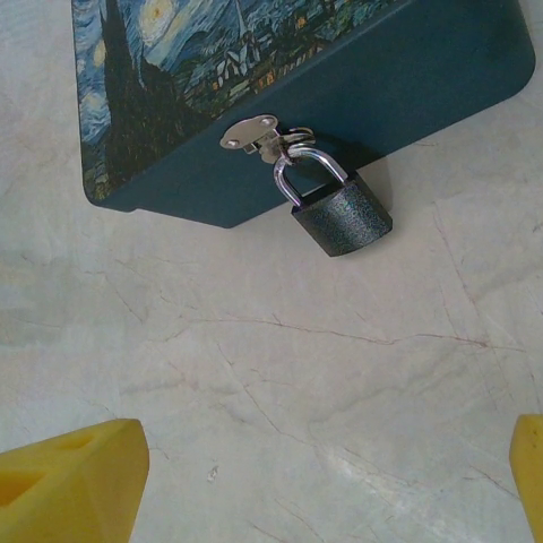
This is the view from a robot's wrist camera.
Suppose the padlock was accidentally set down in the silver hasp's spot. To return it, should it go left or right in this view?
Right
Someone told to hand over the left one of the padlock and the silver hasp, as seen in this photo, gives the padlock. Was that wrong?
Yes
